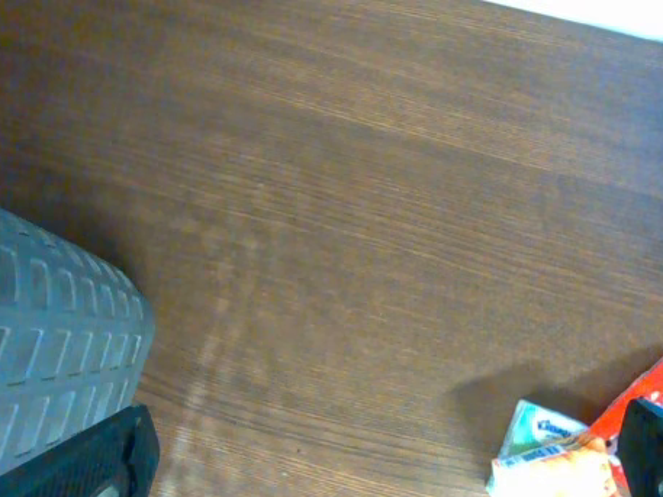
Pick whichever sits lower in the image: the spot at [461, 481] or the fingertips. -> The spot at [461, 481]
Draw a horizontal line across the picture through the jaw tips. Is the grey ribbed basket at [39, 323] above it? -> Yes
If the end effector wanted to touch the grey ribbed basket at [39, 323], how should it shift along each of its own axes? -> 16.8 cm to the left; 5.2 cm down; 11.6 cm forward
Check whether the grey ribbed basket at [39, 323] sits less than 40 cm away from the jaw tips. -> Yes
